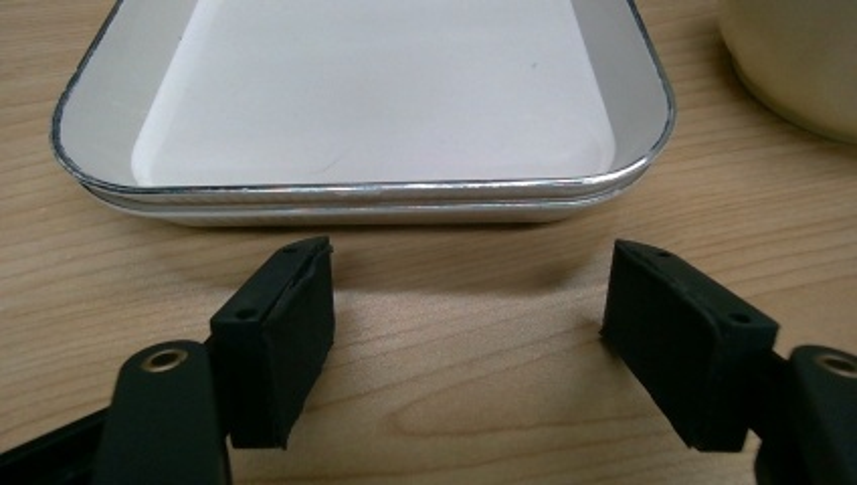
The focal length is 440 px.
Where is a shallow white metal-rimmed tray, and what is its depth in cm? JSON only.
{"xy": [257, 112], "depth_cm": 13.5}
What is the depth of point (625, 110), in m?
0.125
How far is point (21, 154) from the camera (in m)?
0.132
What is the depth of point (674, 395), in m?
0.071
